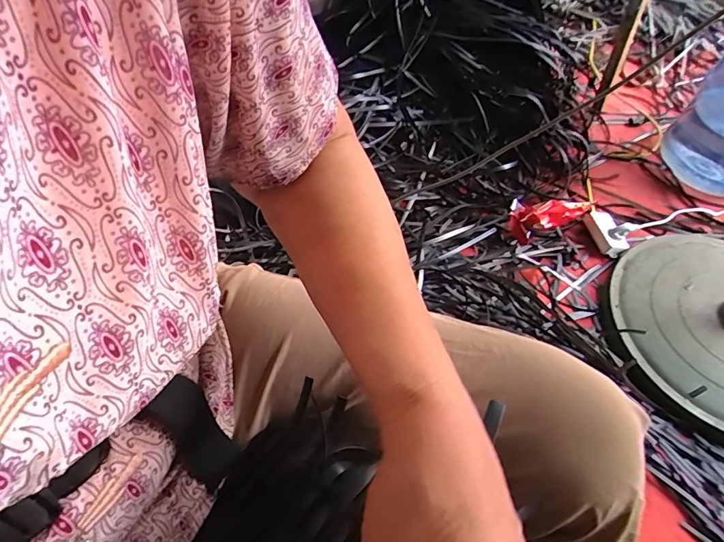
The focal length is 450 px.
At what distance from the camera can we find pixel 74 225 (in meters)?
0.152

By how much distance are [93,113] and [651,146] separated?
137.1 cm

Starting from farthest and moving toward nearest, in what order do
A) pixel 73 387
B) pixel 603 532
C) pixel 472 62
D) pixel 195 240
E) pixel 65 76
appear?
1. pixel 472 62
2. pixel 603 532
3. pixel 195 240
4. pixel 73 387
5. pixel 65 76

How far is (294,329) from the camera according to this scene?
35.3cm

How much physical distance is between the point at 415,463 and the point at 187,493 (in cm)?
18.1

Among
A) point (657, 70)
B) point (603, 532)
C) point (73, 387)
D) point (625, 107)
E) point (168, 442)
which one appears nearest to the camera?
point (73, 387)

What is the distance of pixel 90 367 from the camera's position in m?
0.165

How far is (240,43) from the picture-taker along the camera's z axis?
203 millimetres

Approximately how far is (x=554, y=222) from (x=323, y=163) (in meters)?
0.804

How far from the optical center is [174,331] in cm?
20.3

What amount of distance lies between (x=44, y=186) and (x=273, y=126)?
130 millimetres

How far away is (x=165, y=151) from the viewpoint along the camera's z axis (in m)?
0.176

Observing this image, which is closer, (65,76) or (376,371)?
(65,76)

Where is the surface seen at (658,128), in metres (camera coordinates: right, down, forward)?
(0.805, -0.387, 1.223)

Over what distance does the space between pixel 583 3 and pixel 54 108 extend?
1.987m

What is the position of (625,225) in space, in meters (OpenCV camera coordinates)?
(0.554, -0.095, 0.948)

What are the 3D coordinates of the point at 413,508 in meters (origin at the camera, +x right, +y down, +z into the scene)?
(0.019, 0.088, 0.167)

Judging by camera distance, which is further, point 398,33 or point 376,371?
point 398,33

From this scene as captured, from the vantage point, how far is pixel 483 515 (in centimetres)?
16.8

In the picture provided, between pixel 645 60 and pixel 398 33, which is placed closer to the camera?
pixel 398 33

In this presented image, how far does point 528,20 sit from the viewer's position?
4.186 feet

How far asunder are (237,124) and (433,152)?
0.900m

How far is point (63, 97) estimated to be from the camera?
0.140 meters
